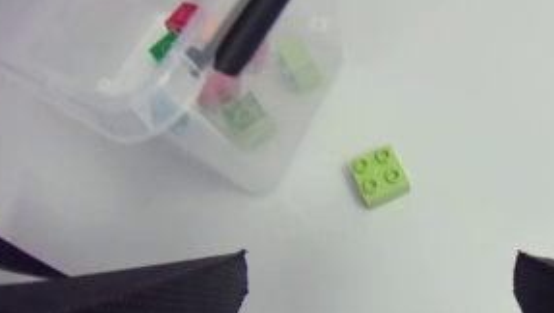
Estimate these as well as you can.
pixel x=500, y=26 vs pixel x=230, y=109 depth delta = 90 millimeters
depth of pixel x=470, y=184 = 279 millimeters
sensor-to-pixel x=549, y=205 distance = 254 millimeters
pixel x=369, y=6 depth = 370 millimeters
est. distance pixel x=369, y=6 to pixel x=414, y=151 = 148 millimeters
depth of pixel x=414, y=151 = 302 millimeters
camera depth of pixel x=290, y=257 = 302 millimeters
